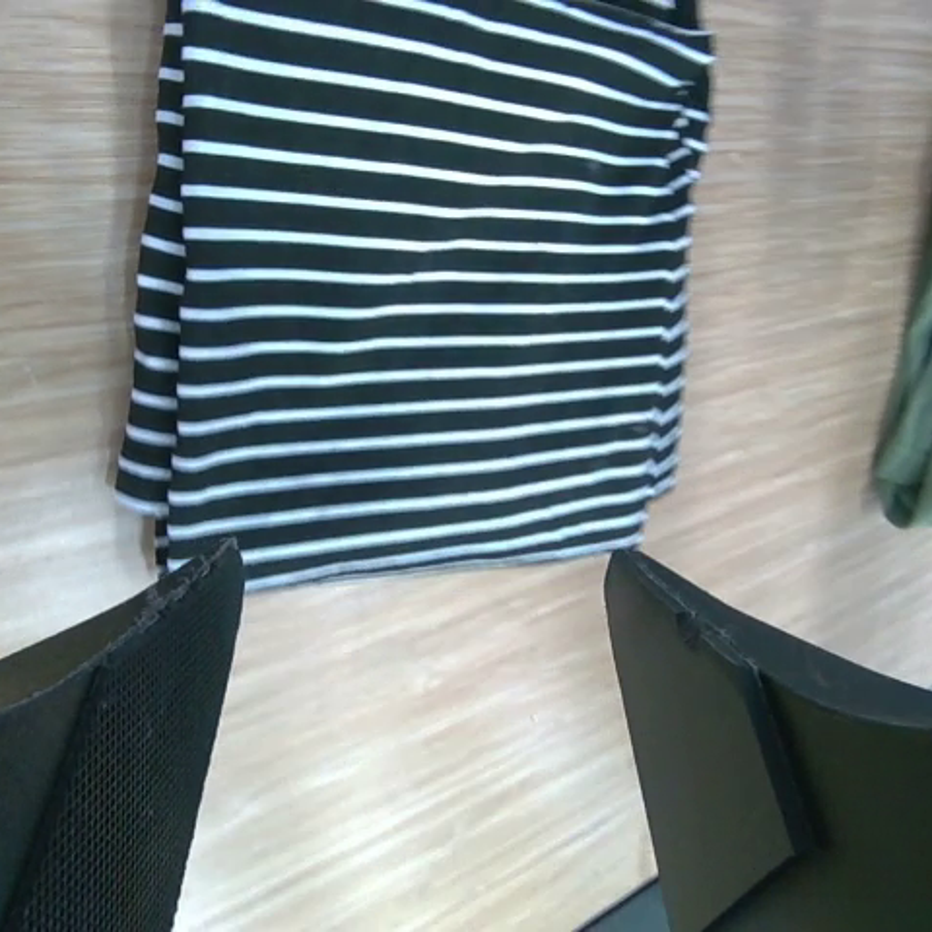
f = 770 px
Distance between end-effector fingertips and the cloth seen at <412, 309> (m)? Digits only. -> 0.093
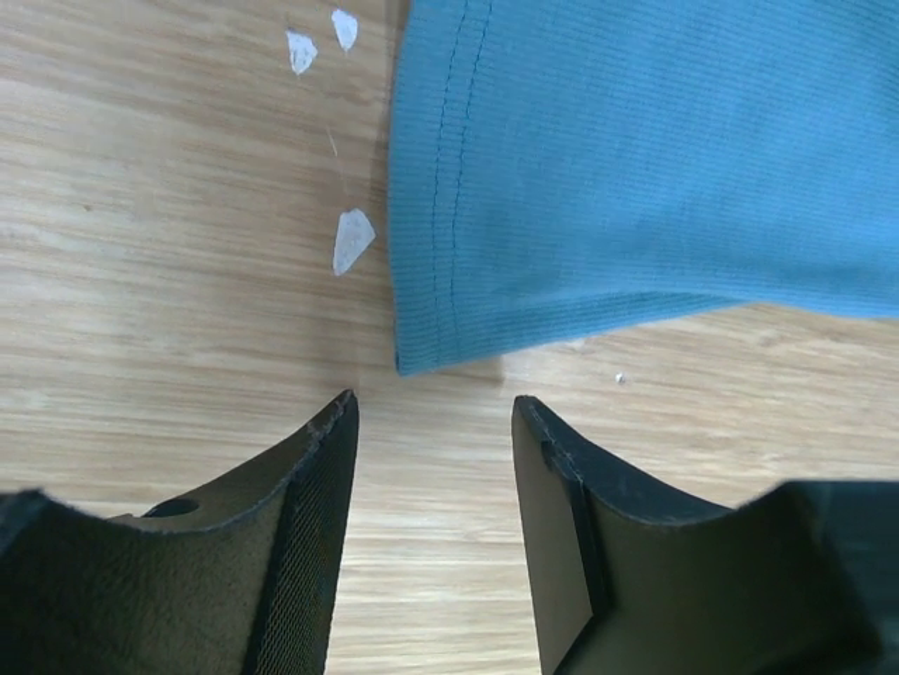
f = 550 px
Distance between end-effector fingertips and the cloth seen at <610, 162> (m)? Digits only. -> 0.077
